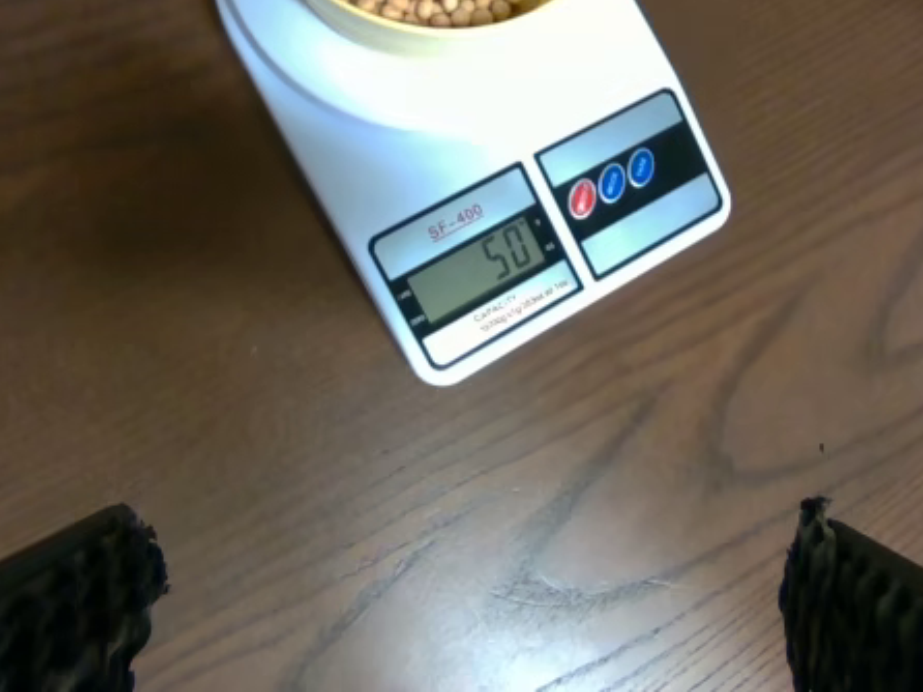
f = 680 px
lateral correction for the scale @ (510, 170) = right
the bowl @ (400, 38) side relative to gripper (left/right) = left
the display sideways distance from gripper (mm; use signs: + is right) = 9
the display forward distance from tips along the tool axis (mm) = 169
